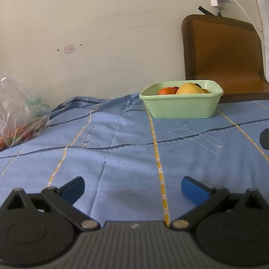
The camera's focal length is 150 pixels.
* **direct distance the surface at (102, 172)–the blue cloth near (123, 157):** 0.038 metres.
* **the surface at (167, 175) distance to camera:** 0.170 metres.
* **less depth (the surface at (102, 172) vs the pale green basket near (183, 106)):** The surface at (102, 172).
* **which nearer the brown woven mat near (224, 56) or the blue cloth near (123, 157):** The blue cloth.
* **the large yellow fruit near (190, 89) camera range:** 0.273 metres.
